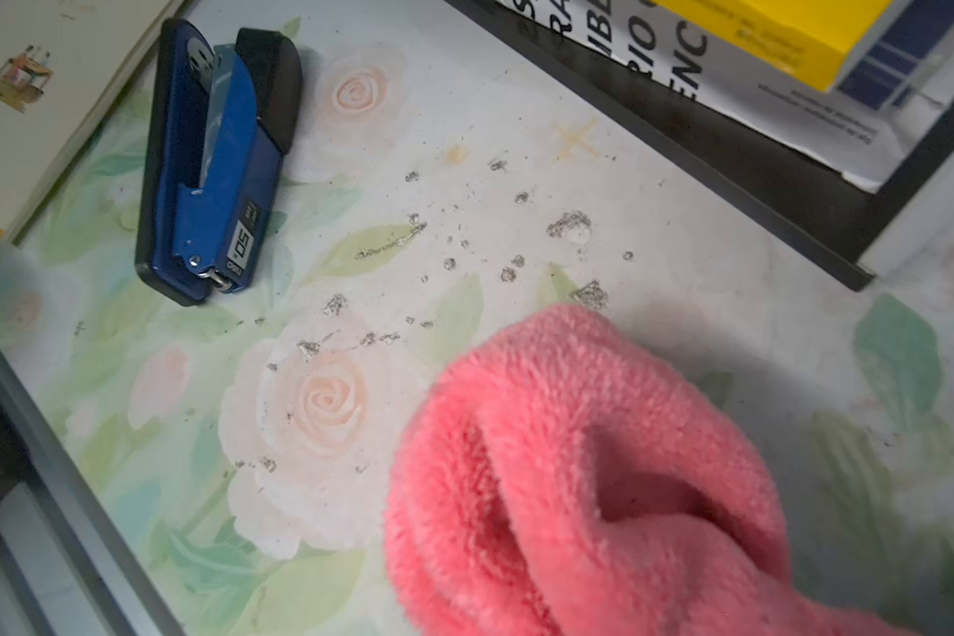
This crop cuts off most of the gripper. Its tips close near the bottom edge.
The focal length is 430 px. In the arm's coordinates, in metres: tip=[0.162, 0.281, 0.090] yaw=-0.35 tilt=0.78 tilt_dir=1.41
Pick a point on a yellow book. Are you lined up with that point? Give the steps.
Yellow book: at (811, 26)
Spot straight below the gripper: (536, 626)
Gap right in the image ~ 0.069 m
Gap up in the image ~ 0.128 m
Image right, in the arm's axes = (cos(yaw), sin(yaw)) = (cos(-0.35), sin(-0.35)) = (0.939, -0.343)
Image up, in the arm's axes = (-sin(yaw), cos(yaw)) = (0.343, 0.939)
Move = gap right * image right + gap up * image up = 0.069 * (0.939, -0.343) + 0.128 * (0.343, 0.939) = (0.109, 0.097) m
Target = tip + move = (0.162, 0.281) + (0.109, 0.097) = (0.271, 0.378) m
Distance to move = sqrt(0.109**2 + 0.097**2) = 0.146 m
Lined up (within 0.02 m)? 0.146 >= 0.02, so no
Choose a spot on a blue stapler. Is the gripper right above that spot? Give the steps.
Blue stapler: at (222, 125)
Spot straight below the gripper: (536, 626)
Gap right in the image ~ -0.174 m
Gap up in the image ~ 0.202 m
Image right, in the arm's axes = (cos(yaw), sin(yaw)) = (cos(-0.35), sin(-0.35)) = (0.939, -0.343)
Image up, in the arm's axes = (-sin(yaw), cos(yaw)) = (0.343, 0.939)
Move = gap right * image right + gap up * image up = -0.174 * (0.939, -0.343) + 0.202 * (0.343, 0.939) = (-0.094, 0.249) m
Target = tip + move = (0.162, 0.281) + (-0.094, 0.249) = (0.068, 0.530) m
Distance to move = sqrt((-0.094)**2 + 0.249**2) = 0.266 m
Lined up (within 0.02 m)? 0.266 >= 0.02, so no
